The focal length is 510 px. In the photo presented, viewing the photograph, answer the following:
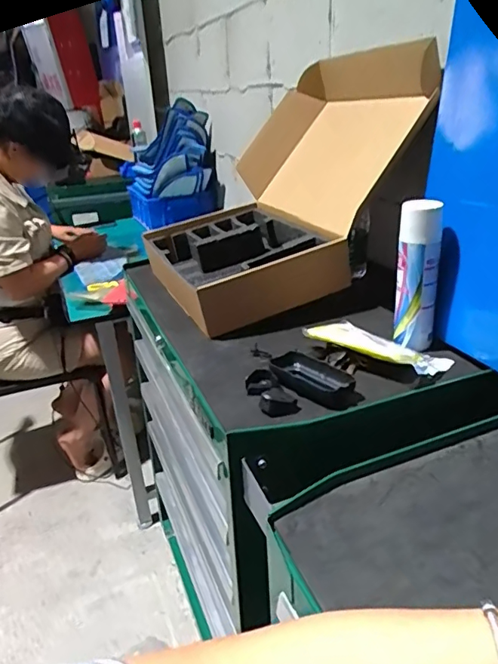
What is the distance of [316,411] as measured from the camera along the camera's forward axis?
0.582 metres

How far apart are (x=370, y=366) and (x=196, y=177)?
119.9 cm

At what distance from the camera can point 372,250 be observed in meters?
0.912

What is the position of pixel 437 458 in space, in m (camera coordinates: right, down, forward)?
(0.183, 0.123, 0.500)

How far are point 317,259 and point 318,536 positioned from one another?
0.466 meters

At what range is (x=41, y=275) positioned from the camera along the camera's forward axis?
4.818ft

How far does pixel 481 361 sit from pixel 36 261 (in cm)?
120.4

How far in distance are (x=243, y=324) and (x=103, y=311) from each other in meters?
0.558

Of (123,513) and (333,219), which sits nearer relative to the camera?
(333,219)

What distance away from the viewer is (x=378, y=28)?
3.335 ft

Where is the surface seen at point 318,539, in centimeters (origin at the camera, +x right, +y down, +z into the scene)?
(5.6, 16.8, 41.6)

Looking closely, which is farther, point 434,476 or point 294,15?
point 294,15

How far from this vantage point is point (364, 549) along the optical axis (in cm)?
40.7

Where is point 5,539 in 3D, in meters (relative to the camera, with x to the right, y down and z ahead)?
(-0.784, 0.668, 1.653)

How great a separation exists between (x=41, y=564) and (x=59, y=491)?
0.303m

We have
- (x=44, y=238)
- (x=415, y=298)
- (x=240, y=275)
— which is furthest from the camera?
(x=44, y=238)

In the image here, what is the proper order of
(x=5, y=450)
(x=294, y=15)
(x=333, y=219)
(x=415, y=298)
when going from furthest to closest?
(x=5, y=450) → (x=294, y=15) → (x=333, y=219) → (x=415, y=298)

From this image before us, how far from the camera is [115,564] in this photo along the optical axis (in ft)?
4.871

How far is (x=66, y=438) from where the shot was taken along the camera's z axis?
1.705 meters

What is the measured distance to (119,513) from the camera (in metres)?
1.660

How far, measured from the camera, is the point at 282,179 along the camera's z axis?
1058mm

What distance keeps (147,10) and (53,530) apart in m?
1.963

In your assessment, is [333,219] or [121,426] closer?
[333,219]
